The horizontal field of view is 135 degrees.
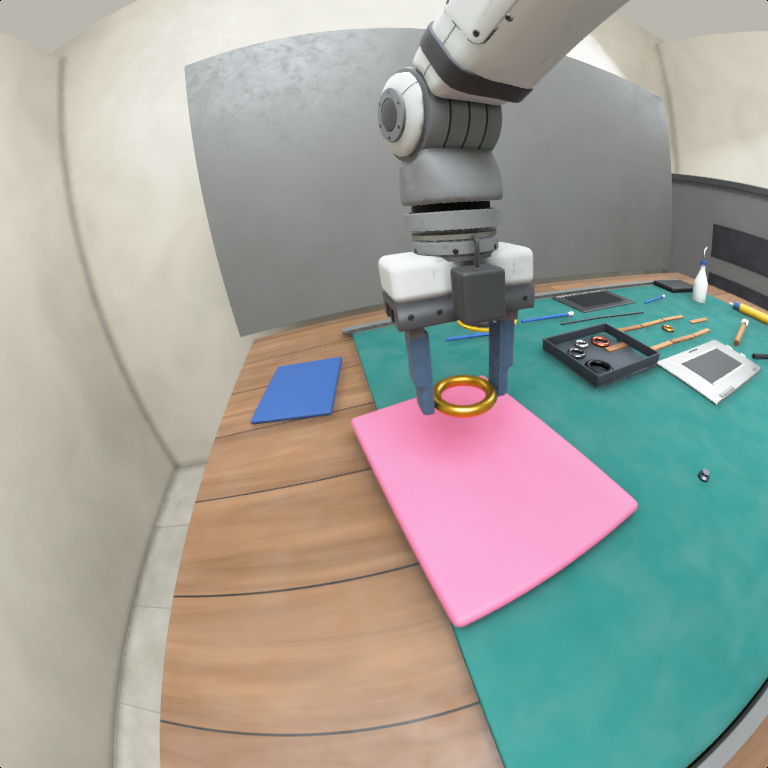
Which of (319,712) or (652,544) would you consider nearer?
(319,712)

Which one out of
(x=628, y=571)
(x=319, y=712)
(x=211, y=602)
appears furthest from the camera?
(x=211, y=602)

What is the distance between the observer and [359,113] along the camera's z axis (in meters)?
0.619

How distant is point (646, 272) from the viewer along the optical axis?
1.530 meters

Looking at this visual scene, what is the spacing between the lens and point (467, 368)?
498 millimetres

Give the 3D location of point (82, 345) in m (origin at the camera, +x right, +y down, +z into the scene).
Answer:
(-1.229, -0.157, 0.924)

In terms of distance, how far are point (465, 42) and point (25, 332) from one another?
4.397 feet

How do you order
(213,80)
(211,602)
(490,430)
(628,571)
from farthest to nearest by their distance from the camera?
(213,80)
(490,430)
(211,602)
(628,571)

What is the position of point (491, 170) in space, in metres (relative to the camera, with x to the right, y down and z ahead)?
(0.070, -0.138, 0.172)

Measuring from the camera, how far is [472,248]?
0.633ft

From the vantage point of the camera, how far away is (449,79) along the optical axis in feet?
0.374

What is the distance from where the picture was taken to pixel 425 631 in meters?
0.193

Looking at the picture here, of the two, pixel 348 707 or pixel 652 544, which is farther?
pixel 652 544

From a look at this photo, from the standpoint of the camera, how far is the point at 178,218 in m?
0.987

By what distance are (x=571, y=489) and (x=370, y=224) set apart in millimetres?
754

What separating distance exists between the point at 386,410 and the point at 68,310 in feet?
4.482

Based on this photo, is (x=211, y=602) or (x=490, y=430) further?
(x=490, y=430)

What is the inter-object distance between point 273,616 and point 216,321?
1265 millimetres

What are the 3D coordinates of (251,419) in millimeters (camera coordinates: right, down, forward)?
(-199, 53, 463)

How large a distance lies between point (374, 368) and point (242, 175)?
601 millimetres

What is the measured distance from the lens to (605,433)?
12.66 inches

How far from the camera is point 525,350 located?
0.522 m

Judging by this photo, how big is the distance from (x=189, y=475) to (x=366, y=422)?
1.521 metres
